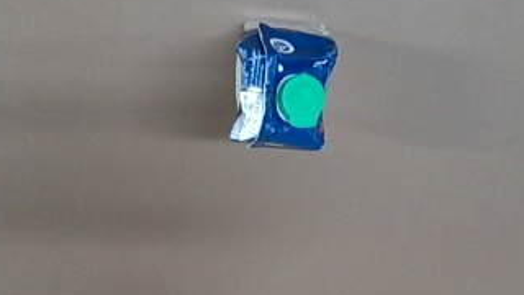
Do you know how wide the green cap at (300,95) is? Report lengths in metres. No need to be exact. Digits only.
0.03
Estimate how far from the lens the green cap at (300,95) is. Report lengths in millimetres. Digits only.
416
